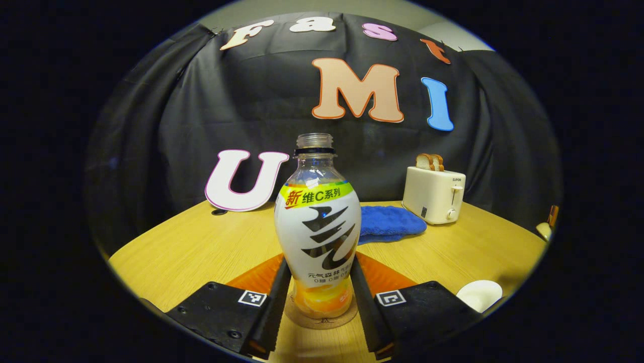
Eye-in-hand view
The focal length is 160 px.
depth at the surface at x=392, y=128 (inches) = 20
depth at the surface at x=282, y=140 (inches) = 20
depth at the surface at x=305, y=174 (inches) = 4
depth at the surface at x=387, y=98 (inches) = 19
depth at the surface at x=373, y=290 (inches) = 3
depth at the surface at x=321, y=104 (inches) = 19
